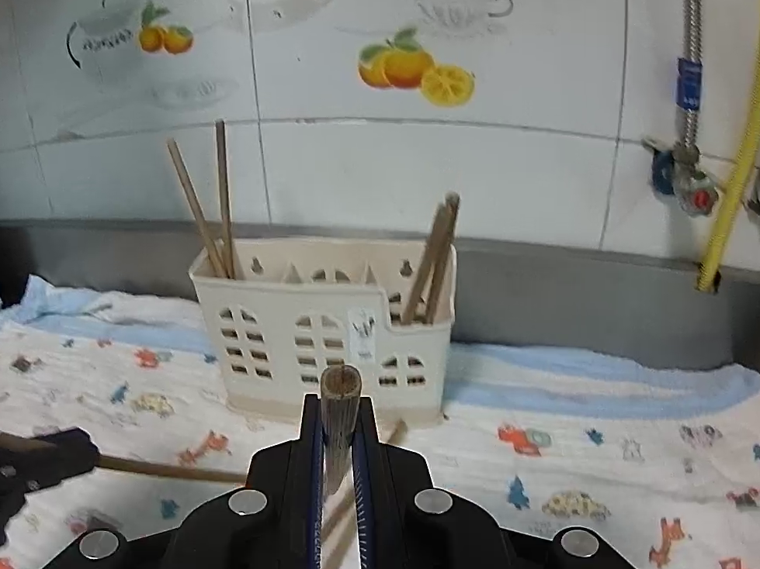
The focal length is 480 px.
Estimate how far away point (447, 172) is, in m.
0.412
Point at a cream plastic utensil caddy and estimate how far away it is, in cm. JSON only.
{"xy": [313, 304], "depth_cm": 33.0}
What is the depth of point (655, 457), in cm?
32.0
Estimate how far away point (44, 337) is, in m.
0.527
